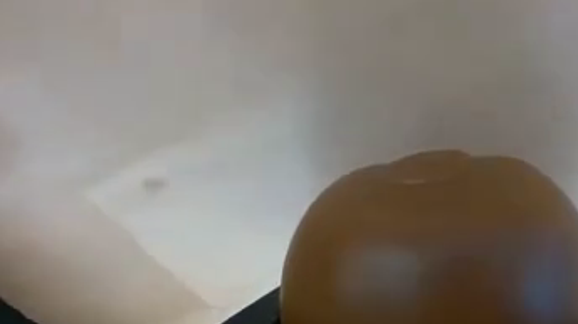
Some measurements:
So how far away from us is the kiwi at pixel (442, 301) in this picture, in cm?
approx. 7.1 centimetres

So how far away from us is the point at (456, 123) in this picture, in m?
approx. 0.092 metres

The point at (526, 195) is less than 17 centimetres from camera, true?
yes

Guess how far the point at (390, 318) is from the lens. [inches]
approx. 2.9 inches

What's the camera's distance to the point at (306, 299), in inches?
approx. 3.2 inches

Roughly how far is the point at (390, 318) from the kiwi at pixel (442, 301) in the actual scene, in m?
approx. 0.008 metres

